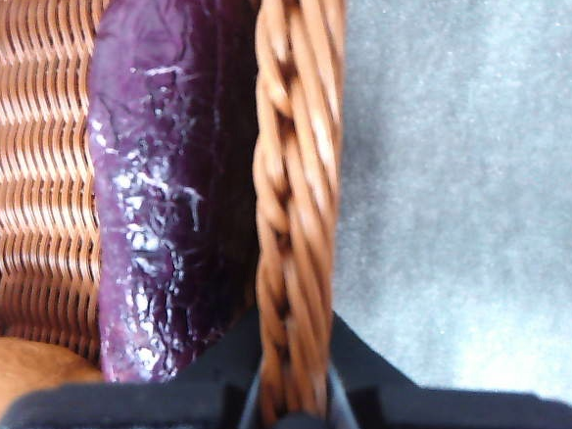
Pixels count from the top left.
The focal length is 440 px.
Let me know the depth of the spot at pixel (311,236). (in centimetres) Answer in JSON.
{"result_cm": 7.7}
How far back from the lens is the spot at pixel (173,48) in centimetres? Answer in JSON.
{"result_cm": 9.4}
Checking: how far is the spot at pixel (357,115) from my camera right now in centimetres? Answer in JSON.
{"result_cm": 13.4}
